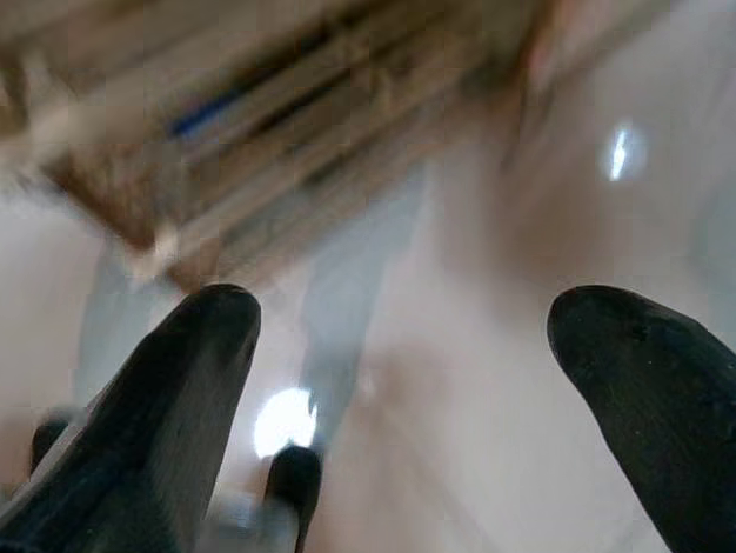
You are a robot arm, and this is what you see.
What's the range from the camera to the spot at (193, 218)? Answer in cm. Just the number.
44.6
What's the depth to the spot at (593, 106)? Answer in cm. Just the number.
84.4
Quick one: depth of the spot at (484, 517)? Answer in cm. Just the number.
61.9
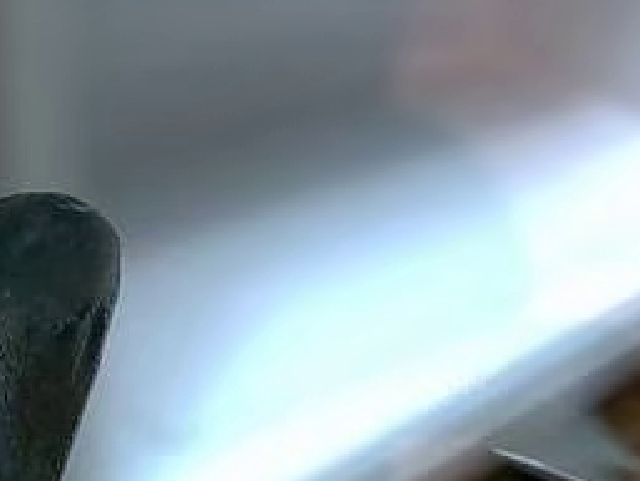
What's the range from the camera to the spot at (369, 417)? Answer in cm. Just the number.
31.1
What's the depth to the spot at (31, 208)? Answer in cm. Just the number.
9.5
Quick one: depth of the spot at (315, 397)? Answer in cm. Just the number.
31.5
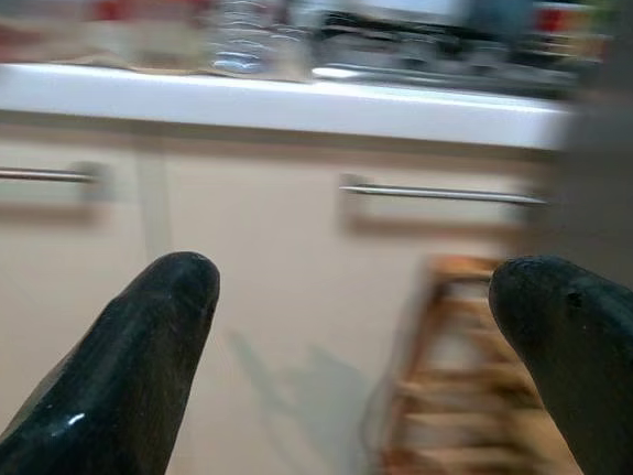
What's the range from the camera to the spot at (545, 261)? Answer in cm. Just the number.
9.0
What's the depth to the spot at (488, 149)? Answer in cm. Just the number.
42.8
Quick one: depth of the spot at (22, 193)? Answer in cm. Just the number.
41.0
